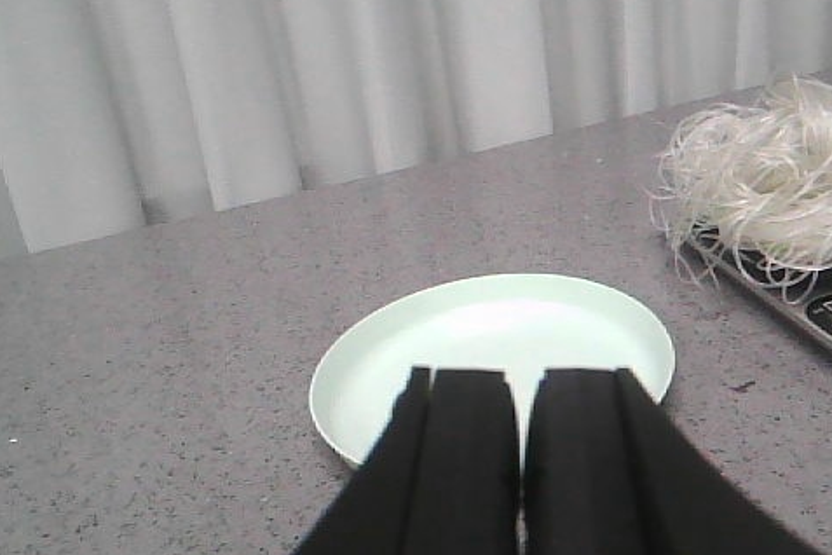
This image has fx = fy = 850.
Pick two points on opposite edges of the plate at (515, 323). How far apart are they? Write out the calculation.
Actual size ~ 18.4 cm
Edge pixels: (310, 385), (668, 335)
Size in the image = sqrt((668 - 310)**2 + (385 - 335)**2) = 361 px
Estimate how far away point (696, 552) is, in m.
0.073
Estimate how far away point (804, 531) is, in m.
0.340
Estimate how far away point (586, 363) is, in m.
0.455
